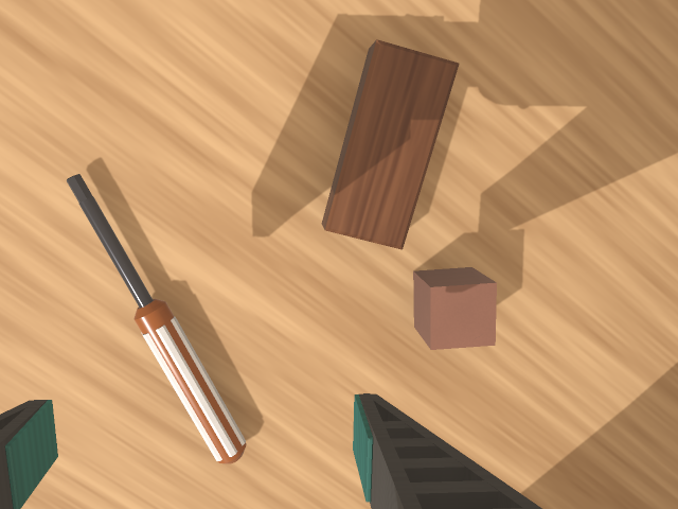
[request] Could you estimate how far the block at (455,308) is from the camera? Tell me briefly.
[reply] 194 millimetres from the camera.
[request] In this photo, does the point at (469,255) lie less than 430 millimetres from the point the shot was taken from? (Y/N)
[reply] Y
[request] Guess how far the screwdriver at (168,343) is from the lens. Tell me briefly.
[reply] The depth is 195 millimetres.
[request] How far does the point at (373,340) lie from the point of view of this shot? Tell me briefly.
[reply] It's roughly 221 millimetres from the lens.
[request] Need the closer of the point at (316,173) and the point at (667,357) to the camera. Tell me briefly.
[reply] I'd say the point at (316,173).
[request] between the point at (46,1) and the point at (42,486) which is further from camera
Tell me briefly.
[reply] The point at (42,486) sits farther back.
